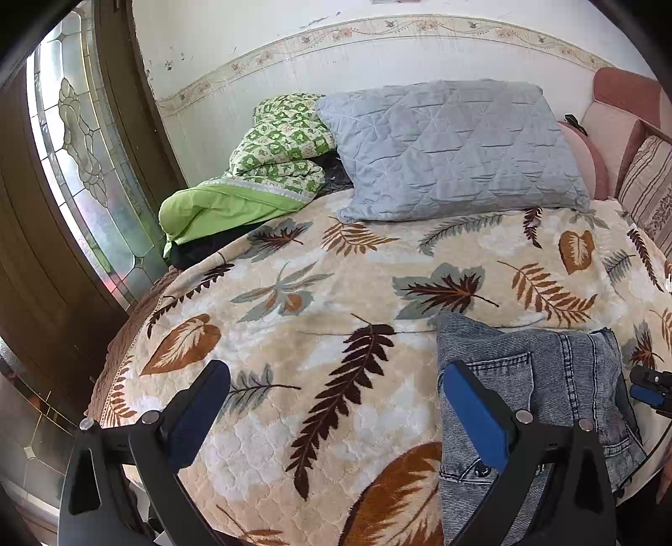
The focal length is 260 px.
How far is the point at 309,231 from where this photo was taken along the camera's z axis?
0.555 meters

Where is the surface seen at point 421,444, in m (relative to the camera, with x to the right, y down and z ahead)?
(0.082, 0.147, 0.203)

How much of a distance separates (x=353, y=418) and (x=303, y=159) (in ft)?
1.987

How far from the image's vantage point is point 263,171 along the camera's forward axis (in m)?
0.571

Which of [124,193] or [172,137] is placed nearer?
[124,193]

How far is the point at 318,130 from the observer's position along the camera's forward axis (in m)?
0.589

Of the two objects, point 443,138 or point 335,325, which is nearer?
point 335,325

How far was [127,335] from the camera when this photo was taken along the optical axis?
0.415m

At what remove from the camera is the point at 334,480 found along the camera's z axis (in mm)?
192

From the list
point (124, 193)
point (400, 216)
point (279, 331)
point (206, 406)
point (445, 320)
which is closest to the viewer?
point (206, 406)

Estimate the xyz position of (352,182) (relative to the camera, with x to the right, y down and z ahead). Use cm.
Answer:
(4.6, -29.0, 65.7)

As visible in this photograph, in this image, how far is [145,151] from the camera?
0.728 meters

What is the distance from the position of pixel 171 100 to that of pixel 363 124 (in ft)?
3.194

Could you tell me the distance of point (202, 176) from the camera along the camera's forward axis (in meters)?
1.023

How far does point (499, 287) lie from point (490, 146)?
0.346 metres

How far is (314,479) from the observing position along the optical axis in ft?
0.643

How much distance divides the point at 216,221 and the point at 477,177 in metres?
0.592

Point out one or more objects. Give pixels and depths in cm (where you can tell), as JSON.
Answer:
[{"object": "glass-panelled wooden door", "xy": [76, 168]}, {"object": "grey quilted pillow", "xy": [450, 147], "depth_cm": 45.5}, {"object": "striped cushion", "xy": [647, 189]}, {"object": "cream leaf-print blanket", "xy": [315, 336], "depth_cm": 32.6}, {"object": "green patterned quilt", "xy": [269, 168], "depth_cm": 57.5}]
